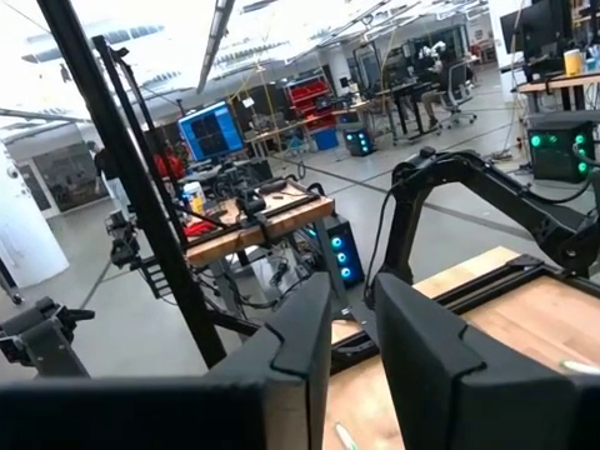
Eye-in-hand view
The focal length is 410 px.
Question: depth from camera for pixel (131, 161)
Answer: 2.1 feet

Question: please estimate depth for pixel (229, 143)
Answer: 11.1 feet

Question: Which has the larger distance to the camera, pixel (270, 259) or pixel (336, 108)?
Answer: Pixel (336, 108)

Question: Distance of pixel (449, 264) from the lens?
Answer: 9.1 feet

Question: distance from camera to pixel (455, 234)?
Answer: 10.4 feet

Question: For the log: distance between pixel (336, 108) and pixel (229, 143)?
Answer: 10.9 feet

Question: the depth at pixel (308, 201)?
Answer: 7.2 feet

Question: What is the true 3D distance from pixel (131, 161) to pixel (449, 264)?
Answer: 8.2 feet

